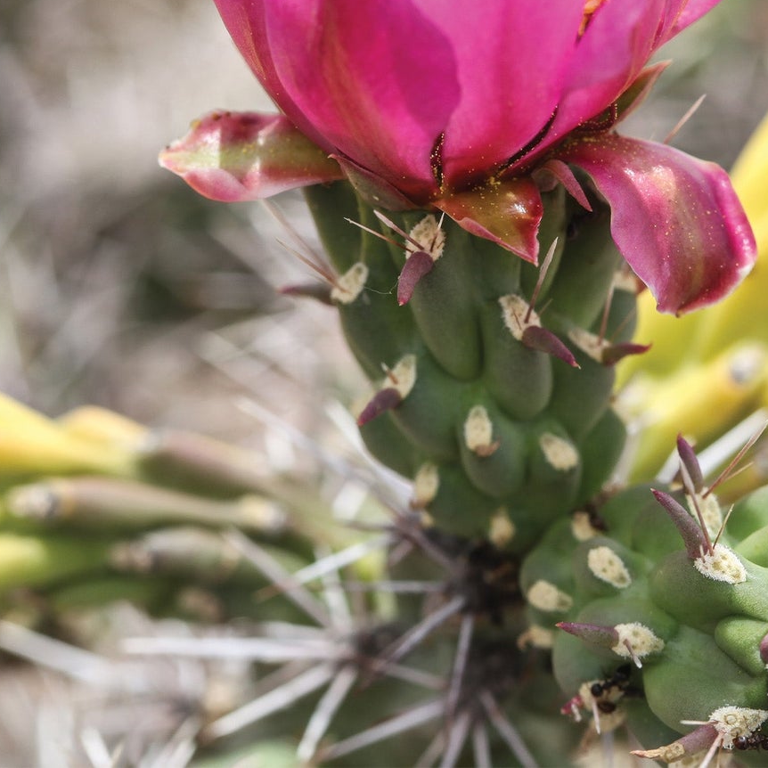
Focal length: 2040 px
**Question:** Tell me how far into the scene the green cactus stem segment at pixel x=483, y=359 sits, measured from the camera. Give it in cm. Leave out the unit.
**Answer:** 17.8

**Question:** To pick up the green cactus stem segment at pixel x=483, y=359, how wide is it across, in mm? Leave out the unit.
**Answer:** 26

